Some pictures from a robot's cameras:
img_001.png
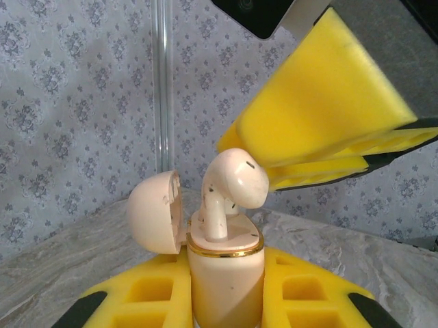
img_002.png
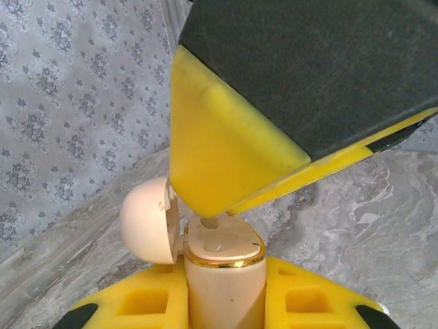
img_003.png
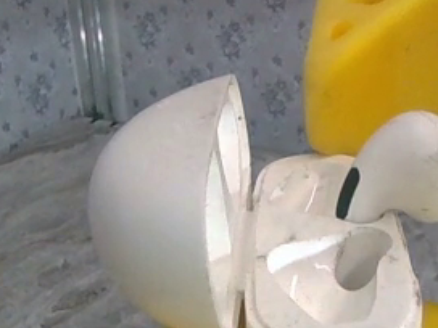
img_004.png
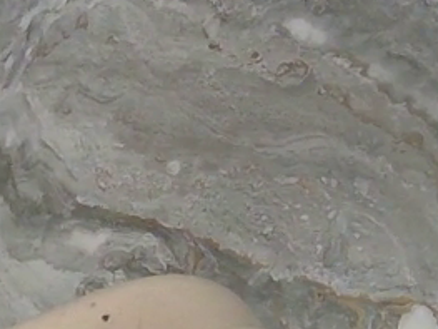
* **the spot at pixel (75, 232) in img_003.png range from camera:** 574mm
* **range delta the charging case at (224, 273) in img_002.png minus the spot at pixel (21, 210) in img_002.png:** -414mm
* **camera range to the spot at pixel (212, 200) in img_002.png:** 67mm
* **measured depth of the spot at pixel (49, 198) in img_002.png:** 524mm
